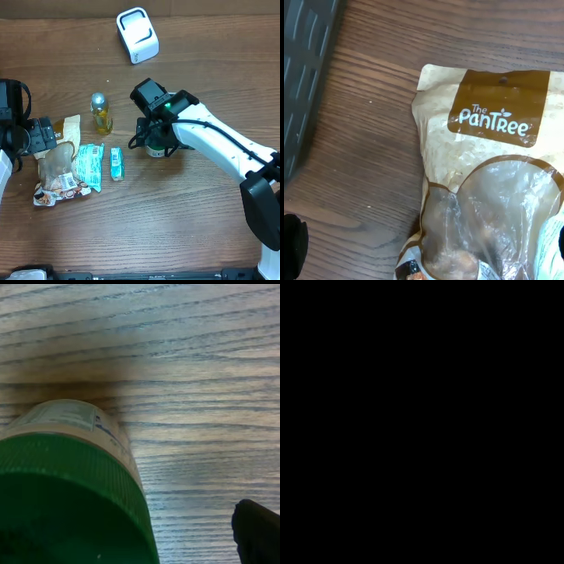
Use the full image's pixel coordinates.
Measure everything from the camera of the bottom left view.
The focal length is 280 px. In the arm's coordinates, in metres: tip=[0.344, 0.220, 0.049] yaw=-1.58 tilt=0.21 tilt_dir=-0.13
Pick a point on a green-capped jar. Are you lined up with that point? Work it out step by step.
Green-capped jar: pixel (36, 506)
Going straight down, the gripper lands at: (98, 453)
Gap right in the image ≈ -0.015 m
Gap up in the image ≈ 0.020 m (as if seen from straight overhead; perspective puts the point's pixel below the landing spot)
Image right, in the arm's axes = (cos(yaw), sin(yaw)) = (cos(-1.58), sin(-1.58)) = (-0.009, -1.000)
Image up, in the arm's axes = (-sin(yaw), cos(yaw)) = (1.000, -0.009)
Move = gap right × image right + gap up × image up = -0.015 × (-0.009, -1.000) + 0.020 × (1.000, -0.009) = (0.020, 0.015) m
Goal = tip + move = (0.344, 0.220) + (0.020, 0.015) = (0.364, 0.235) m
Length of the move = √(0.020² + 0.015²) = 0.025 m
Lined up (within 0.02 m)? 0.025 ≥ 0.02, so no
